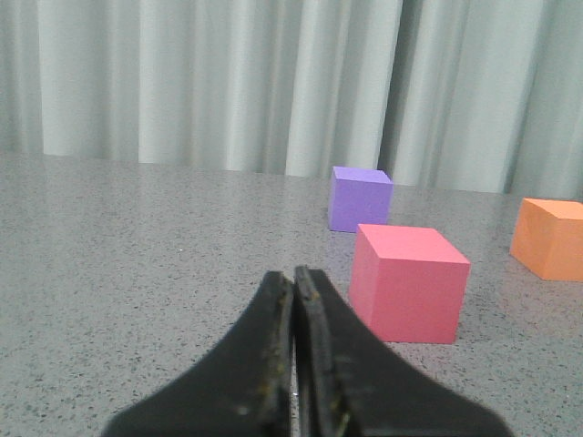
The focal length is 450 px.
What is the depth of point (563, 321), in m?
0.347
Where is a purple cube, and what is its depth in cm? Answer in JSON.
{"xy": [361, 198], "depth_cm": 47.9}
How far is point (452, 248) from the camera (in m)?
0.306
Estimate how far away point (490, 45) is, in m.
0.683
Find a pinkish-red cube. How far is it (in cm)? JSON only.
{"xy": [407, 282], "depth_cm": 28.6}
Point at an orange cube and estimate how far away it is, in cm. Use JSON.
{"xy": [549, 239], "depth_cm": 41.3}
